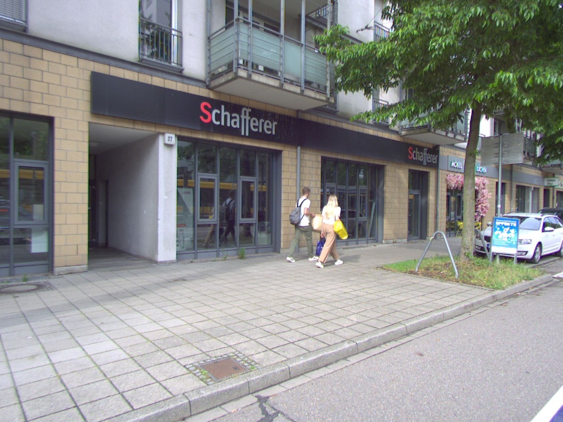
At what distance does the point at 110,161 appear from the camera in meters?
11.5

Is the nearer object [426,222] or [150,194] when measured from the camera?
[150,194]

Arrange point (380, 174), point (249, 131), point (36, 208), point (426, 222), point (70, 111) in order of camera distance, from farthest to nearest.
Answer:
1. point (426, 222)
2. point (380, 174)
3. point (249, 131)
4. point (36, 208)
5. point (70, 111)

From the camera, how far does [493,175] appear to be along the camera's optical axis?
21.2m

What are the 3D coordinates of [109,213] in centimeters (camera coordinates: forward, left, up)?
(1151, 529, -6)

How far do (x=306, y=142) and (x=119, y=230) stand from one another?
19.9ft

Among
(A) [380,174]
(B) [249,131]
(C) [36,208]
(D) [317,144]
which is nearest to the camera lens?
(C) [36,208]

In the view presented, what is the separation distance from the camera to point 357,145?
42.7ft

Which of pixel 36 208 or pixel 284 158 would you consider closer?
pixel 36 208

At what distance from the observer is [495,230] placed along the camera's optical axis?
958 centimetres

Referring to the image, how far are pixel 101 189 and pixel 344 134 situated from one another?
832cm

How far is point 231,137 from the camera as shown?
9867mm

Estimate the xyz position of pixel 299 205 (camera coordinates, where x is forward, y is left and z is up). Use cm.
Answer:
(966, -45, 13)

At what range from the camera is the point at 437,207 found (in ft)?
56.3

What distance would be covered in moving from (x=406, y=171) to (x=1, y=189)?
13396 mm

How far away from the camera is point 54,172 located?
7.25m

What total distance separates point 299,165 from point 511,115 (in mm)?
6404

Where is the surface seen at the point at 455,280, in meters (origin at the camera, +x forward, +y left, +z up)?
(7.70, -3.54, -1.36)

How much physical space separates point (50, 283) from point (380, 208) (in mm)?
11571

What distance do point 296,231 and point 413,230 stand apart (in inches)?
411

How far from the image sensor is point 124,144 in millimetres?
10470

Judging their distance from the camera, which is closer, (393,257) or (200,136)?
(200,136)

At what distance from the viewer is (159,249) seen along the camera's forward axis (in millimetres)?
8755
